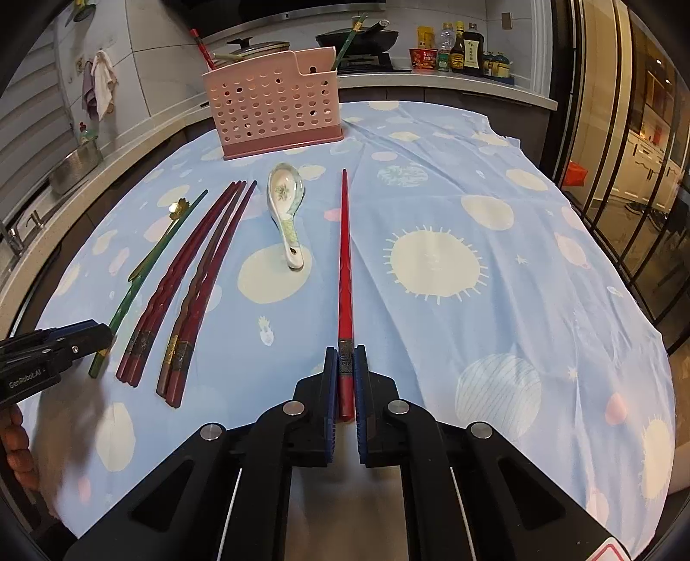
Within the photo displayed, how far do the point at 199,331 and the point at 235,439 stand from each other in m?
0.10

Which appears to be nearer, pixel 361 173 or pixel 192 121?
pixel 361 173

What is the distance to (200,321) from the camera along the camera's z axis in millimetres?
153

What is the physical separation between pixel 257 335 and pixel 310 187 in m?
0.16

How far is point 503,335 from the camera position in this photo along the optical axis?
12.8 cm

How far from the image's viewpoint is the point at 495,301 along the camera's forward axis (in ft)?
0.47

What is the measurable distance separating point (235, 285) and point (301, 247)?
0.177 feet

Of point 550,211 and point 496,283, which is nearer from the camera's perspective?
point 496,283

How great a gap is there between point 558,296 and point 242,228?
251mm

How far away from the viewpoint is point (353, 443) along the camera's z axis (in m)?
0.10

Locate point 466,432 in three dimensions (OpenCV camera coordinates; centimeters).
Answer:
(3.4, 4.1, 6.3)

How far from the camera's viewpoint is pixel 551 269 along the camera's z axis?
0.16 metres

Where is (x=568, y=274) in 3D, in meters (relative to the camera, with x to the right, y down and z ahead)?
(0.169, -0.012, 0.152)

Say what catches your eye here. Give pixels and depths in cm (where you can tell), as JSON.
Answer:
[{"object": "white ceramic spoon", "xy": [283, 203], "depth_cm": 21.5}, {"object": "pink perforated utensil holder", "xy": [277, 108], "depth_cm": 29.0}, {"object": "metal sink", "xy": [74, 163]}, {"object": "red chopstick", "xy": [343, 241], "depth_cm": 18.5}]

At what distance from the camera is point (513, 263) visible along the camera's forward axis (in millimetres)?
162

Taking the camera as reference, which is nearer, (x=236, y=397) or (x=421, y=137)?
(x=236, y=397)

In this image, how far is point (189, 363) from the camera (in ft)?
0.44

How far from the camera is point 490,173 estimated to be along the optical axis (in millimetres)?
250
